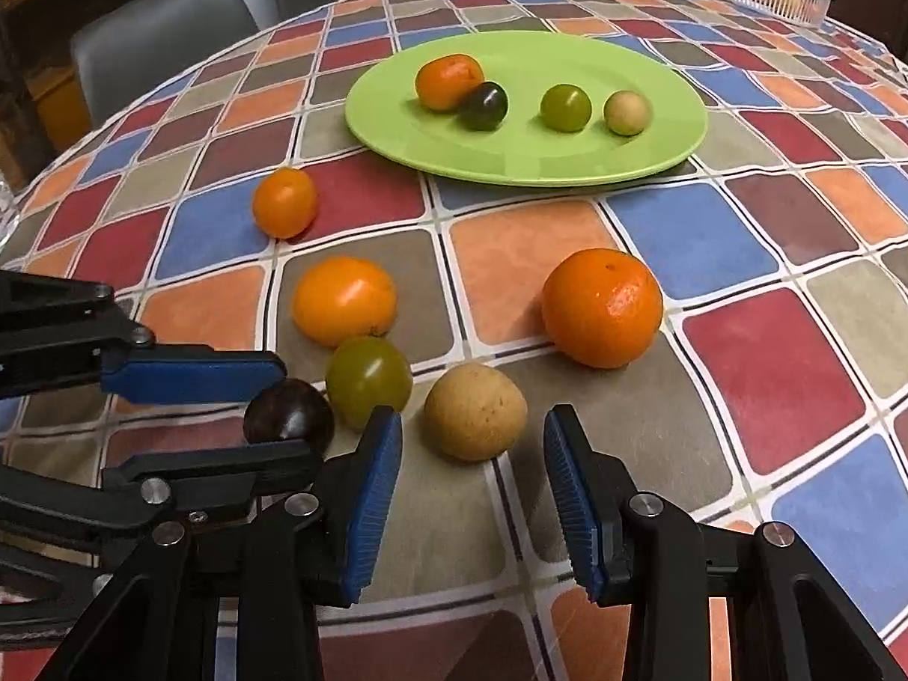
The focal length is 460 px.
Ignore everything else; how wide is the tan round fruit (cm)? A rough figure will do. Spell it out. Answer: three centimetres
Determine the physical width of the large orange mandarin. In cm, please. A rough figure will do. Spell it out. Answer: four centimetres
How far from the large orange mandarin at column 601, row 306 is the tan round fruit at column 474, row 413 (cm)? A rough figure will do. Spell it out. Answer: five centimetres
